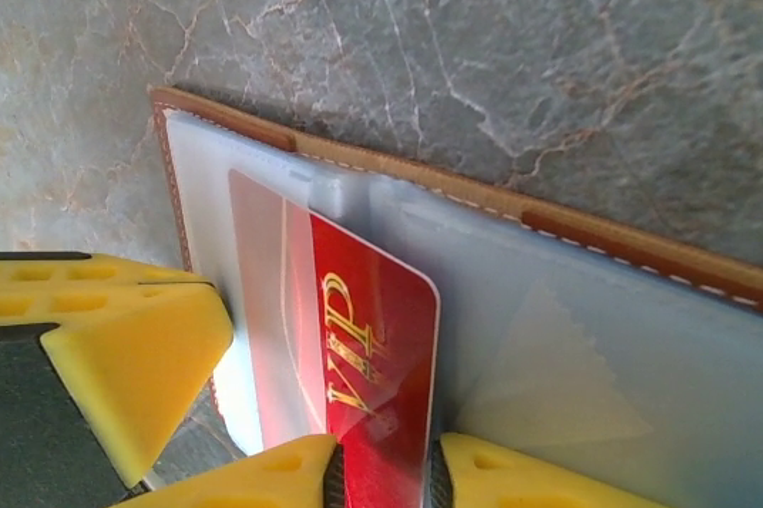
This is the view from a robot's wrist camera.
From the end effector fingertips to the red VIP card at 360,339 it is 21 mm.
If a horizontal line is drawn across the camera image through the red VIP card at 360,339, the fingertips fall below it.
